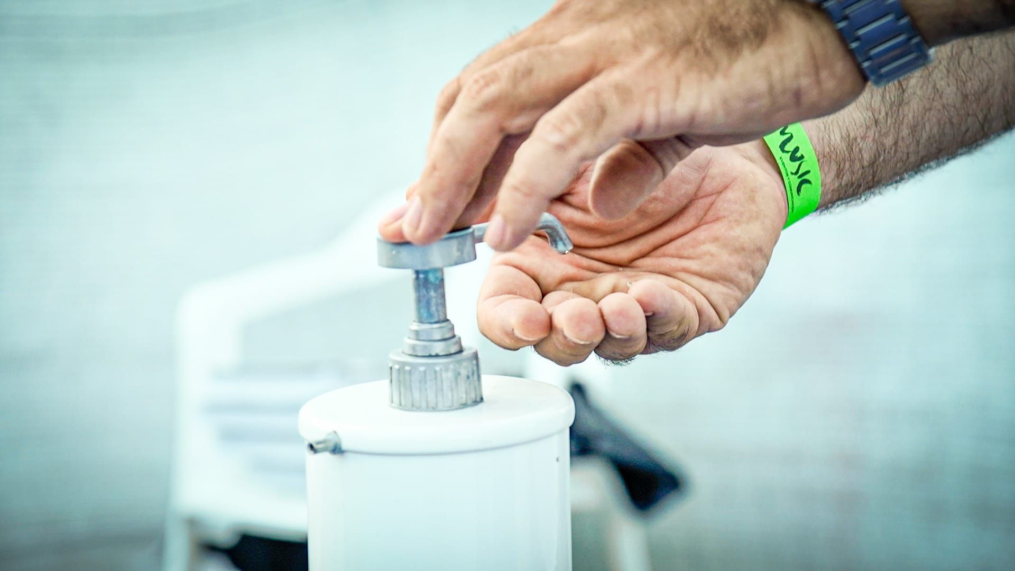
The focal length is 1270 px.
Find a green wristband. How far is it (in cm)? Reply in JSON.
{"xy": [797, 169], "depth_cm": 62.3}
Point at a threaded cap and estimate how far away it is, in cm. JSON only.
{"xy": [434, 381], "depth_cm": 43.1}
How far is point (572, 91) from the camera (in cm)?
41.9
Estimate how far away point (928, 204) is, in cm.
93.4
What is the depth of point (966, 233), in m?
0.92
